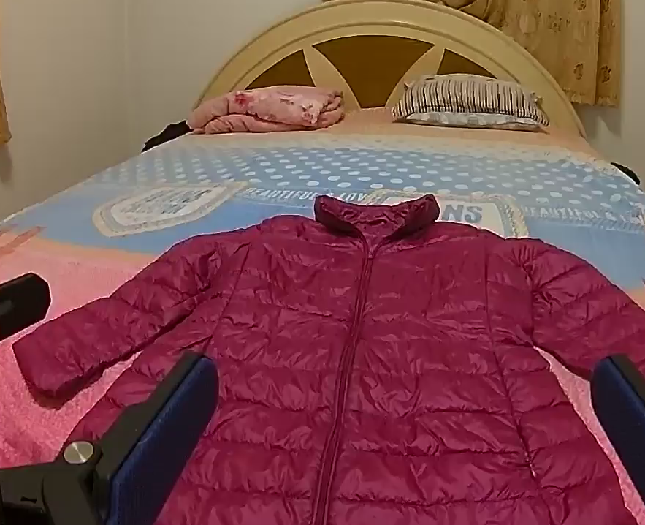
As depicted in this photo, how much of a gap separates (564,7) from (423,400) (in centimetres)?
197.6

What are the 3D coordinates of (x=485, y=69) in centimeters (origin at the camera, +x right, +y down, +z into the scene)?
(69.6, -84.7, 175.3)

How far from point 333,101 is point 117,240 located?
1.272 meters

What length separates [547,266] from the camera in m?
0.520

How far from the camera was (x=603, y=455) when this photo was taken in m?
0.269

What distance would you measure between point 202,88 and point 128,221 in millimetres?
1620

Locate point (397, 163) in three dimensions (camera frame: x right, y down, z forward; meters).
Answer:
(0.190, -0.253, 1.122)

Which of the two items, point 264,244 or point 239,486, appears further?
point 264,244

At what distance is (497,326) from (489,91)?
56.28 inches

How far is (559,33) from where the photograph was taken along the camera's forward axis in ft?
5.293

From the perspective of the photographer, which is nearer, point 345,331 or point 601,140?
point 345,331

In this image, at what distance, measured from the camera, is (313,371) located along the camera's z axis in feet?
1.329

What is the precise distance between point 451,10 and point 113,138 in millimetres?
1926

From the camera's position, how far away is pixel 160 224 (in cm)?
82.9

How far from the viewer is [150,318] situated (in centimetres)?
51.6

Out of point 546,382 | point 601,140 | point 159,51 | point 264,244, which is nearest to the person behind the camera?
point 546,382

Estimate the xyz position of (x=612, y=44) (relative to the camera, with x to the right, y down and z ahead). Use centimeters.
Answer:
(126.6, -97.2, 152.8)

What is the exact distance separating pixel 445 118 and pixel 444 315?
4.358 feet

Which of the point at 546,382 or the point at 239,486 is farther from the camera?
the point at 546,382

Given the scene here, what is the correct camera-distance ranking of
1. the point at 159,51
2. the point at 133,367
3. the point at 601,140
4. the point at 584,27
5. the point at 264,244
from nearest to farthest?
the point at 133,367, the point at 264,244, the point at 584,27, the point at 601,140, the point at 159,51

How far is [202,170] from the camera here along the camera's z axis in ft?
3.802

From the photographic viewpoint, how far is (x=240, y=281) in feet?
1.733

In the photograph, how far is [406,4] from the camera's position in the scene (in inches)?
68.29
